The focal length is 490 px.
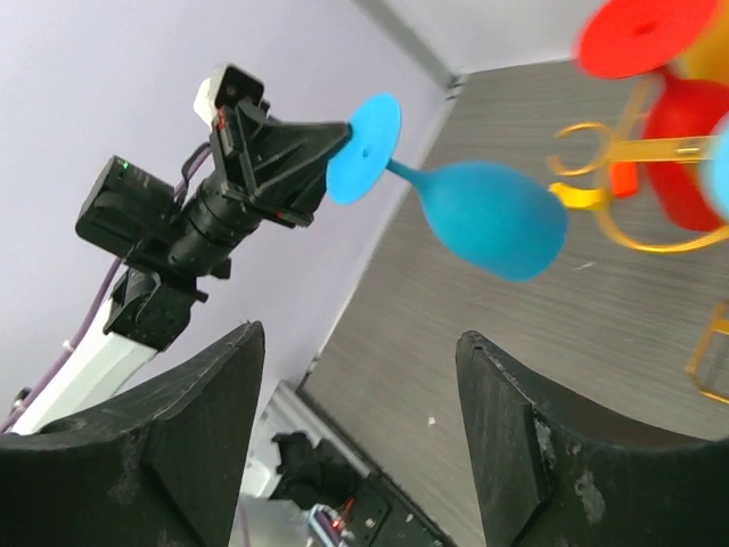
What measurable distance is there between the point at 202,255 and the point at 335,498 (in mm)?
456

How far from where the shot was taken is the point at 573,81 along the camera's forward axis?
2.511 ft

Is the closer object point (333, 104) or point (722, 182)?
point (722, 182)

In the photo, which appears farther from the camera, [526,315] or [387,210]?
[387,210]

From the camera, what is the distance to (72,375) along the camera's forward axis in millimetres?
457

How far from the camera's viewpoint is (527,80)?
0.844m

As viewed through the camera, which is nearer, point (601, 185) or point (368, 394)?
point (601, 185)

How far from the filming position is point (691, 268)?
0.520 meters

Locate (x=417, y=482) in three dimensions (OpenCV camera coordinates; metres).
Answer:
(0.072, 0.284, 0.665)

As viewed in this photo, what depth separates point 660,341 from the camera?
0.514m

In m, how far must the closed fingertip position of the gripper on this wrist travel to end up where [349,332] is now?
0.778

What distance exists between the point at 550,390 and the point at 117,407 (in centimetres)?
7.6

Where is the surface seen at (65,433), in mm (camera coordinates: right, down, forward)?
(-38, 21, 63)

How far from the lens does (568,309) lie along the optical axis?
60.8 cm

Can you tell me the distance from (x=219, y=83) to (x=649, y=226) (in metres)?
0.498

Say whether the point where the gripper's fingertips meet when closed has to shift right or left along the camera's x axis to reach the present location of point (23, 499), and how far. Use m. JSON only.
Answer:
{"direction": "left", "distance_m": 0.033}

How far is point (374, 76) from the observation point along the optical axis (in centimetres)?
97.0

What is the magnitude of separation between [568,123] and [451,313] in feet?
1.101

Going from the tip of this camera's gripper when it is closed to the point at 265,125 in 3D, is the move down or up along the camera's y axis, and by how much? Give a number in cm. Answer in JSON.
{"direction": "up", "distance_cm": 13.1}

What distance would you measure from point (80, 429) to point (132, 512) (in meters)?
0.013

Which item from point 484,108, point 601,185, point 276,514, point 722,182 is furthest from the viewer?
point 484,108

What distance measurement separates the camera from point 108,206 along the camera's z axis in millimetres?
381

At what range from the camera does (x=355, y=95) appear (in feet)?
3.138

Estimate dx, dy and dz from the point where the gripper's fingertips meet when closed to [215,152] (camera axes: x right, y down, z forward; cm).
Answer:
(-11.3, -11.1, 23.3)

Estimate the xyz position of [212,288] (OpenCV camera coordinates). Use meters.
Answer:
(-0.275, 0.028, 0.894)

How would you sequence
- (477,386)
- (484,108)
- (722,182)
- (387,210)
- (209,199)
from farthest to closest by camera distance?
1. (387,210)
2. (484,108)
3. (209,199)
4. (722,182)
5. (477,386)

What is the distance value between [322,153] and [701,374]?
42.3cm
